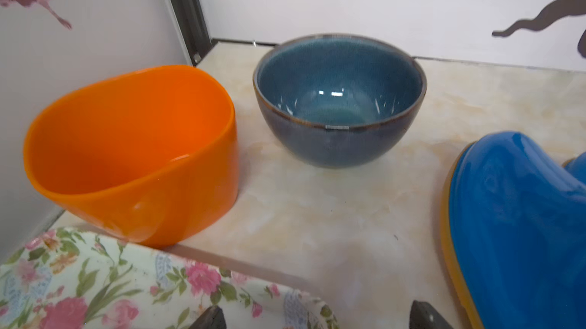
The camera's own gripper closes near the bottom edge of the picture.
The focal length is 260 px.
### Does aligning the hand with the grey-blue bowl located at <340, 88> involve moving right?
Yep.

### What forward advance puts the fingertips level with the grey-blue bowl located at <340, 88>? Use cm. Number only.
21.7

